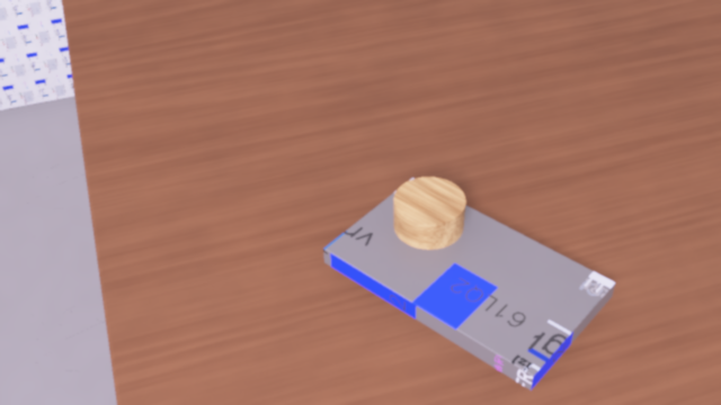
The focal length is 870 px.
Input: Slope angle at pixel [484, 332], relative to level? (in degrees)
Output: Approx. 0°.
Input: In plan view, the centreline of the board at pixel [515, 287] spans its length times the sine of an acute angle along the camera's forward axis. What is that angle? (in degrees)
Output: Approx. 41°.
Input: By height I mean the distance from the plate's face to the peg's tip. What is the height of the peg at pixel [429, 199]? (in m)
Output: Approx. 0.019 meters.
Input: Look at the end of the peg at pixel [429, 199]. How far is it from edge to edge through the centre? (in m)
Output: Approx. 0.040 meters.
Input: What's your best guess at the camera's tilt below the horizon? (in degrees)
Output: Approx. 41°.
